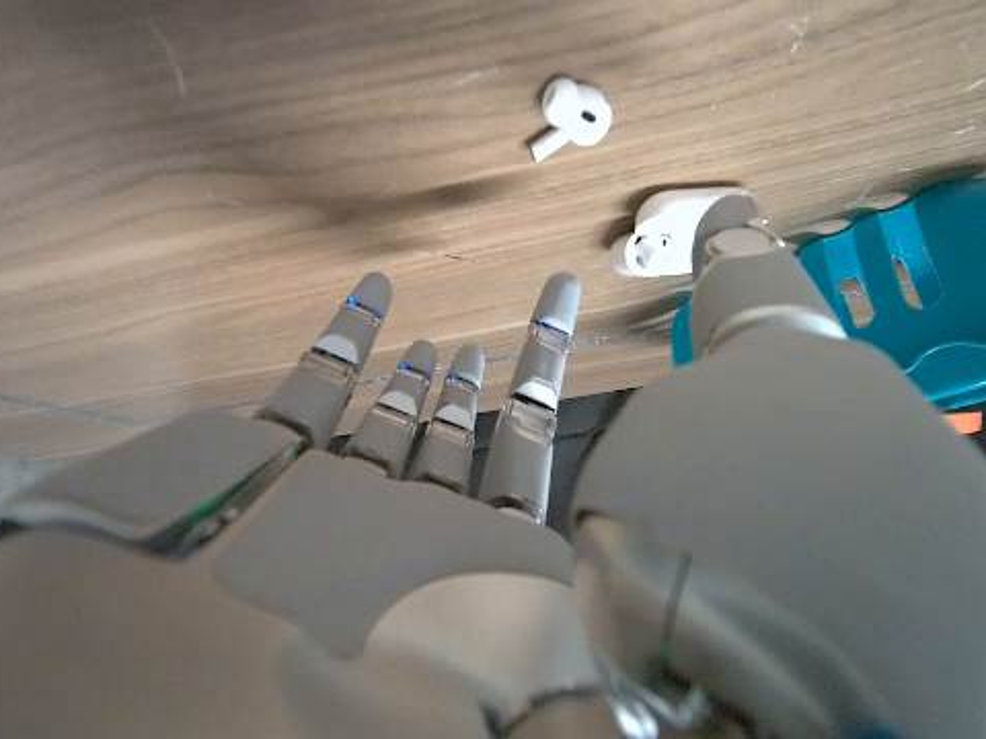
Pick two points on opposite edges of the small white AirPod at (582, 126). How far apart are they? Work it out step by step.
True size ≈ 2.4 cm
Edges: (542, 116), (606, 132)
Size in the image = √((606 - 542)² + (132 - 116)²) = 66 px
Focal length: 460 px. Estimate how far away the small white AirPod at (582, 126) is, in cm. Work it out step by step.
Depth = focal length × true size / size in the image = 460 × 2.4 / 66 = 16.7 cm
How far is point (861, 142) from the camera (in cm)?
20.1
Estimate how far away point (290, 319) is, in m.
0.291
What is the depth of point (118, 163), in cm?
15.7
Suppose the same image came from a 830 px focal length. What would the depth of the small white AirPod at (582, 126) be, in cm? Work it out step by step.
Depth = focal length × true size / size in the image = 830 × 2.4 / 66 = 30.2 cm
